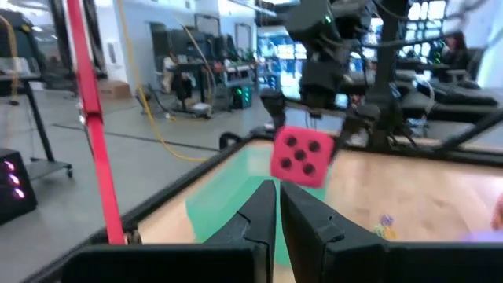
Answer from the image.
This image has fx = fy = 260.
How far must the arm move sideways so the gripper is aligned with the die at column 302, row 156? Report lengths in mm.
Best guess: 59 millimetres to the right.
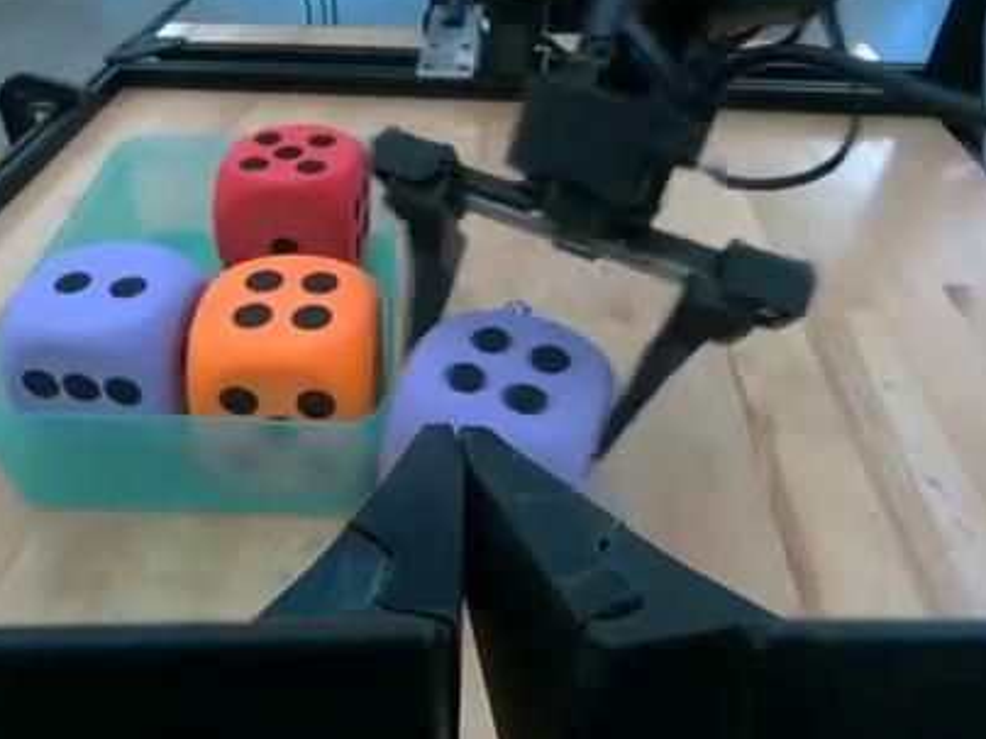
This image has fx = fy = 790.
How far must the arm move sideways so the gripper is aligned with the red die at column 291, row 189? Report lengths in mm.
Best guess: 59 millimetres to the left.
